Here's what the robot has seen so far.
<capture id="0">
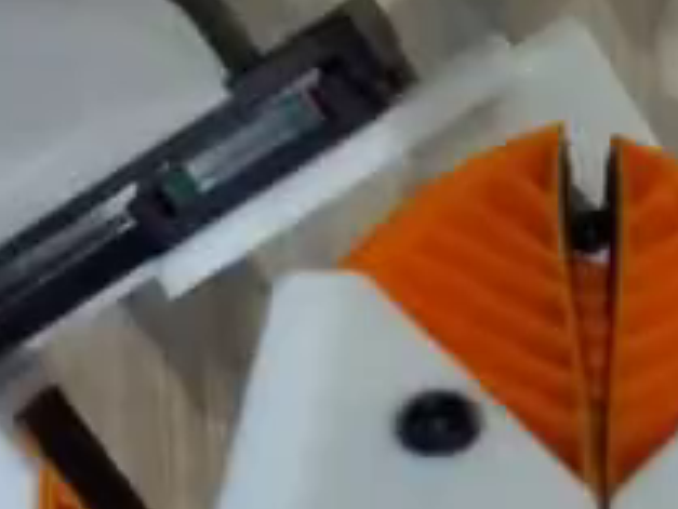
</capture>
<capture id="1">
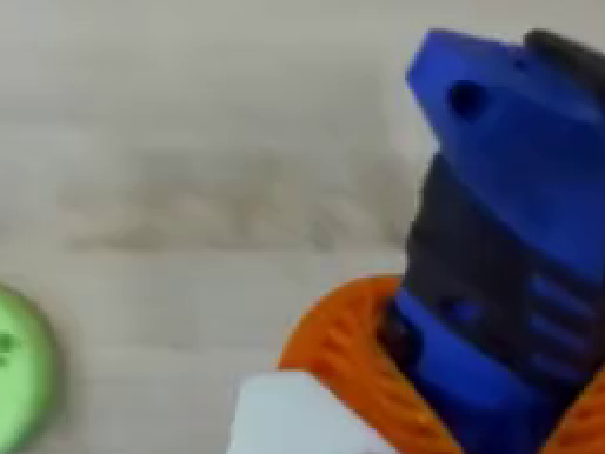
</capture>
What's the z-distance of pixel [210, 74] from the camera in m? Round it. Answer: 0.43 m.
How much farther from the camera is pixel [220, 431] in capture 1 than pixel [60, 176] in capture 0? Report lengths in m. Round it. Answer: 0.22 m.
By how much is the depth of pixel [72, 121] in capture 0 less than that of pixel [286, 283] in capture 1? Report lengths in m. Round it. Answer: 0.23 m.
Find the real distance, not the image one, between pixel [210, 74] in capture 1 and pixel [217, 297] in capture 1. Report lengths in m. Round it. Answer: 0.11 m.
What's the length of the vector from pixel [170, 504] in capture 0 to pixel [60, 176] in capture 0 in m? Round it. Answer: 0.26 m.
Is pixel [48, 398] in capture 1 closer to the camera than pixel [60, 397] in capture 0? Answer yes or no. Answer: No.
